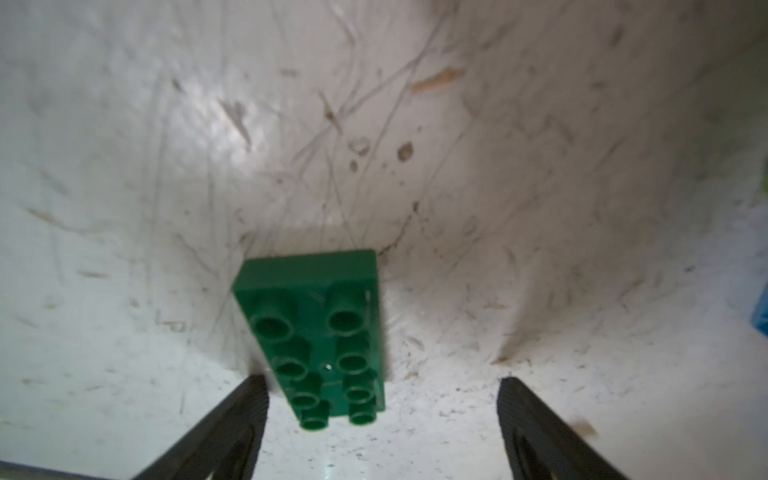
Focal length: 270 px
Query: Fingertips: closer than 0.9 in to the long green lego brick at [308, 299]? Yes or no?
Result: no
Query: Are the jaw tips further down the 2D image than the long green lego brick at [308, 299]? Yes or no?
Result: yes
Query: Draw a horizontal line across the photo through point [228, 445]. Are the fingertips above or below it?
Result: above
